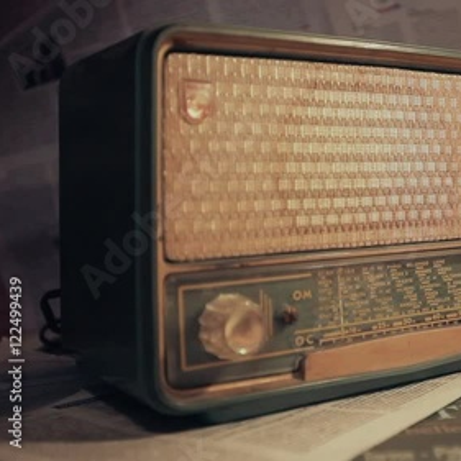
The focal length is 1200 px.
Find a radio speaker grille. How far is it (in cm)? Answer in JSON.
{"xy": [345, 158], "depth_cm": 75.1}
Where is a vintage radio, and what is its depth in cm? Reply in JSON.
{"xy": [301, 214], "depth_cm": 73.0}
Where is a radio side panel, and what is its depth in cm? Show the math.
Location: (105, 215)
Endpoints: (99, 54), (109, 379)
Apparent size = √((109 - 99)² + (379 - 54)²) = 325 px
True size ≈ 19.7 cm
Distance = focal length × true size / apparent size = 1200 × 19.7 / 325 = 72.7 cm
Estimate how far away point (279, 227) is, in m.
0.720
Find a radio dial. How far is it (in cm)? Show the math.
Location: (232, 327)
Endpoints: (199, 319), (266, 335)
Apparent size = √((266 - 199)² + (335 - 319)²) = 69 px
True size ≈ 4.0 cm
Distance = focal length × true size / apparent size = 1200 × 4.0 / 69 = 69.6 cm
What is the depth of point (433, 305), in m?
0.789
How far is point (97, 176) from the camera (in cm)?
73.6
